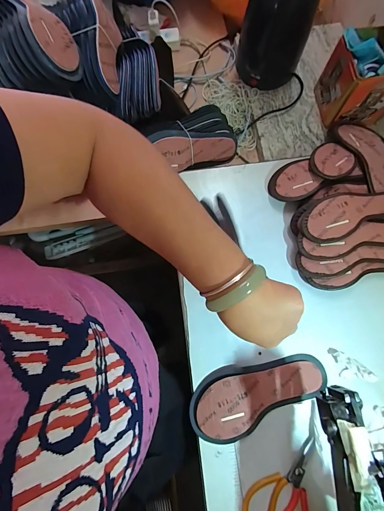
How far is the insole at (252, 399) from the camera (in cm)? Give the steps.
Opposite edges: (192, 427), (315, 357)
Physical span ≈ 26.0 cm
Span in pixels = √((315 - 192)² + (427 - 357)²) = 142 px
Focal length ≈ 280 px
Distance from the camera = focal length · physical span / span in pixels = 280 · 26.0 / 142 = 51.3 cm
